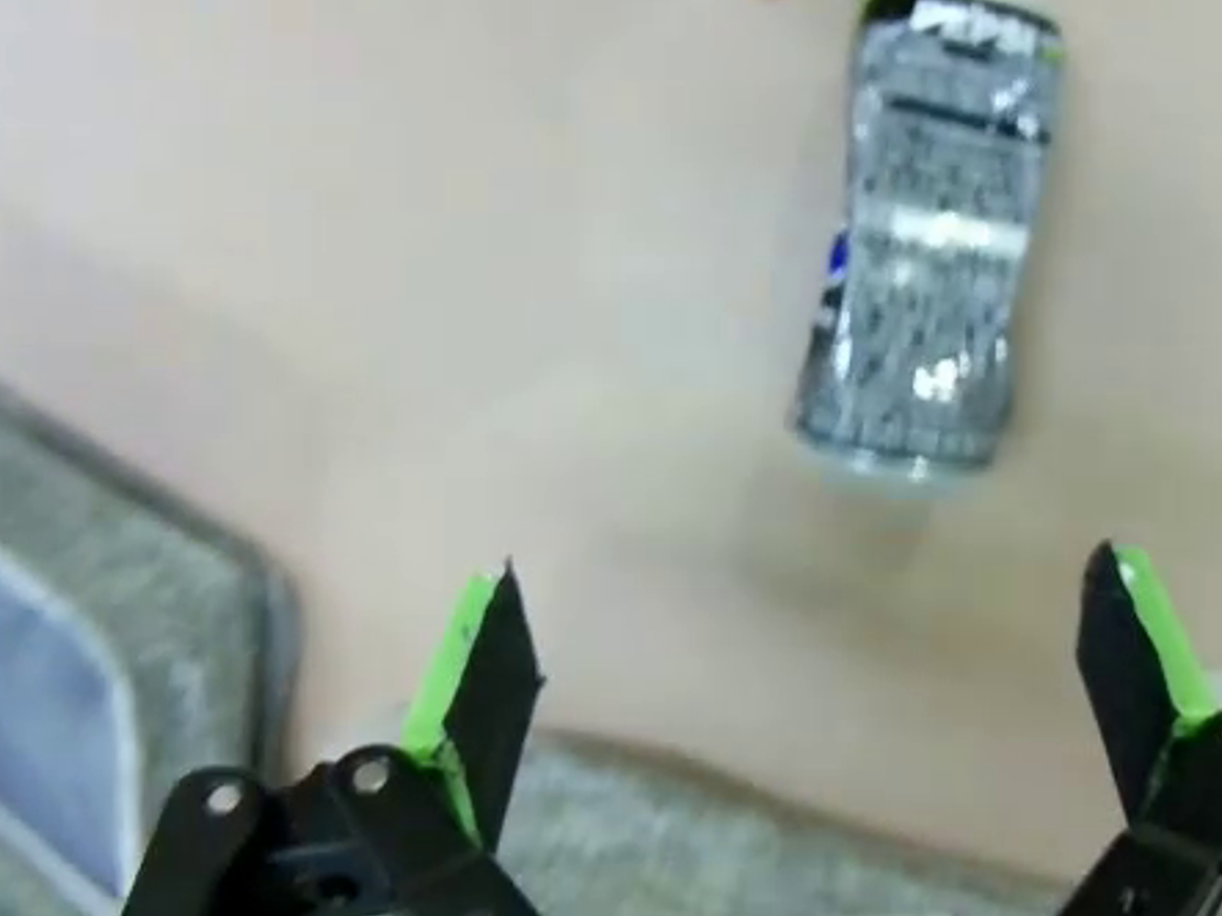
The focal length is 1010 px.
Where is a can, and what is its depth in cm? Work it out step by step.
Position in the image: (933, 260)
Edges: (846, 218), (1031, 247)
Size in the image = √((1031 - 846)² + (247 - 218)²) = 187 px
Actual size ≈ 4.2 cm
Distance = focal length × actual size / size in the image = 1010 × 4.2 / 187 = 22.7 cm
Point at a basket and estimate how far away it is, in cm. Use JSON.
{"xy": [37, 580], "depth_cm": 22.3}
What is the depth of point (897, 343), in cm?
21.8
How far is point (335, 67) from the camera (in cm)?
29.4
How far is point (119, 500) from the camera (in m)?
0.291
